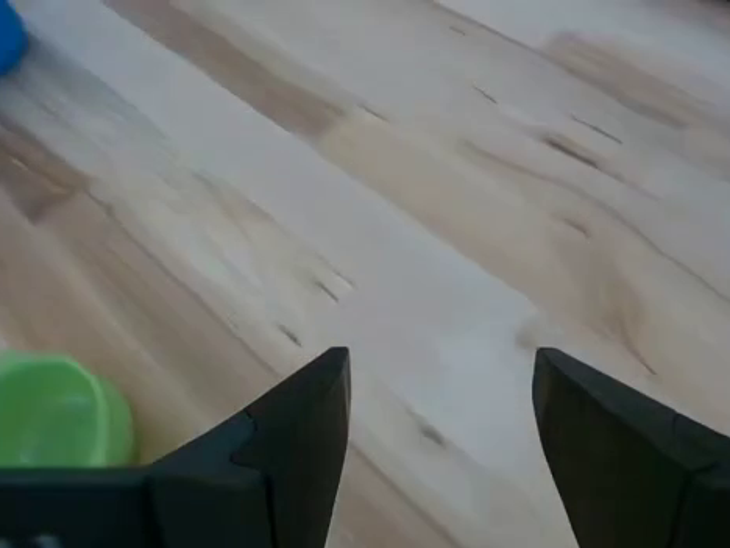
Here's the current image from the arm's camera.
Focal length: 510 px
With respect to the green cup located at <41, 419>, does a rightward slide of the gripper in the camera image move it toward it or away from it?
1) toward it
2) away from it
2

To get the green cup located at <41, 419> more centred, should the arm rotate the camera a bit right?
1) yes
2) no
2

